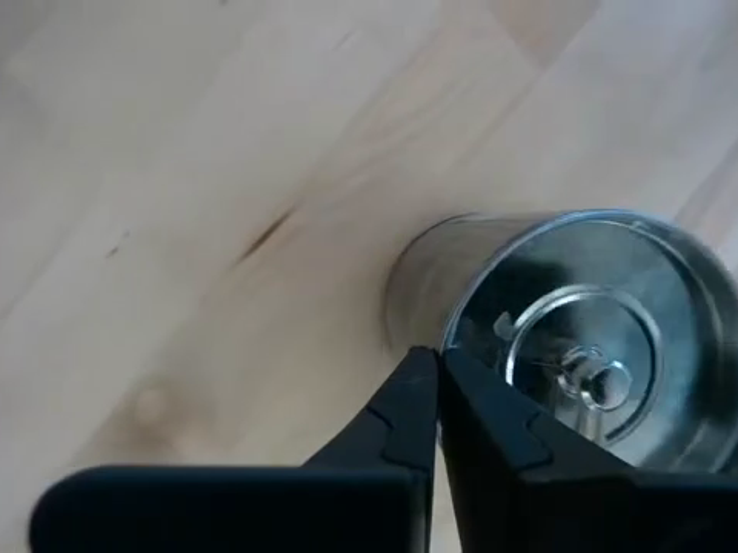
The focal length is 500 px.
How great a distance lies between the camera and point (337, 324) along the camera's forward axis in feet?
0.663

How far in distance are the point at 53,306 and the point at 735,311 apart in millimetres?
213

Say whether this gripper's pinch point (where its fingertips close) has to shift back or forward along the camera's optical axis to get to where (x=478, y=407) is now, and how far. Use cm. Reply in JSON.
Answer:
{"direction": "back", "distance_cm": 3.5}

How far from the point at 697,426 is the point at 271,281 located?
14.6 cm

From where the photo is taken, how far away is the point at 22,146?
0.170 m

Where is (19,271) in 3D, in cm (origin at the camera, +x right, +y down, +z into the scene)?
(-12.1, -0.2, 17.5)

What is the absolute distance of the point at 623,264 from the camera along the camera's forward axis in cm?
12.4

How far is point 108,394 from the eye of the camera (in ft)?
0.616

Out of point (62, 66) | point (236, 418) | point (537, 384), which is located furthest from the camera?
point (236, 418)

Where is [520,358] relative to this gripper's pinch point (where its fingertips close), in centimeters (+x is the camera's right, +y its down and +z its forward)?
(2.3, 0.0, 1.2)

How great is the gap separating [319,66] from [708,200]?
0.191 m

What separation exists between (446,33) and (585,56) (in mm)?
62

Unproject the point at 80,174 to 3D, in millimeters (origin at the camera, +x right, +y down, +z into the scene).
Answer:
(-99, -35, 175)

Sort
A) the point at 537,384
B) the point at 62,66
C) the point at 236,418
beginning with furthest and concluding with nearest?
the point at 236,418 → the point at 62,66 → the point at 537,384

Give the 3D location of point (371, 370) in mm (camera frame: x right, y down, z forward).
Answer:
(1, 40, 208)

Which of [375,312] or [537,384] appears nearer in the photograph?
[537,384]

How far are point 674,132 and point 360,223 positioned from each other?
152 millimetres

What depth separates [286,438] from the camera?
8.08 inches

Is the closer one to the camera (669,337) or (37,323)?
(669,337)

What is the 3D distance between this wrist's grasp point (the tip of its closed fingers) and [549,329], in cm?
3.4

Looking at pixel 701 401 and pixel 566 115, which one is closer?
pixel 701 401

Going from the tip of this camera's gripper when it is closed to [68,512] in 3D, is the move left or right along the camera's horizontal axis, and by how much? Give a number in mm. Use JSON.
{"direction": "left", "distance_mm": 36}

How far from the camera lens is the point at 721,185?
0.759ft

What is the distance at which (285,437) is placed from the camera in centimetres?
20.5

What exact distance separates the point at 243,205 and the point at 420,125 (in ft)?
0.247

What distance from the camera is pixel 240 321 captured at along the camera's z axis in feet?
0.636

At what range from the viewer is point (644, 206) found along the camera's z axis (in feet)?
0.735
